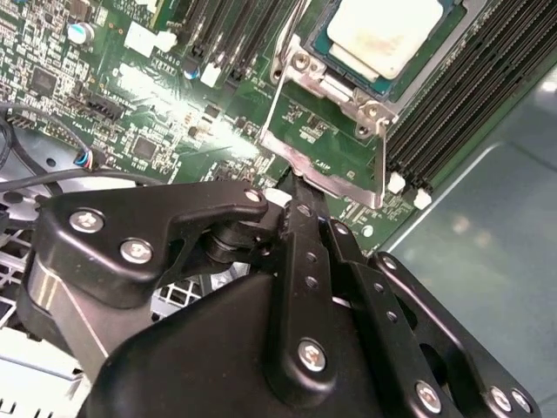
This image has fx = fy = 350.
1. Report the depth value at the spot at (282, 52).
approximately 6.7 in
2. is the spot at (272, 174) nearer to camera compared to the spot at (204, 194)
nope
3. How far back from the lens is the spot at (139, 25)?
approximately 6.5 in
4. what is the distance from camera to the spot at (43, 70) minus the distance to the spot at (363, 340)
approximately 3.6 in
5. Distance between the spot at (282, 52) and the spot at (363, 340) please
approximately 5.5 in
6. Estimate depth: the spot at (16, 265).
approximately 7.6 in
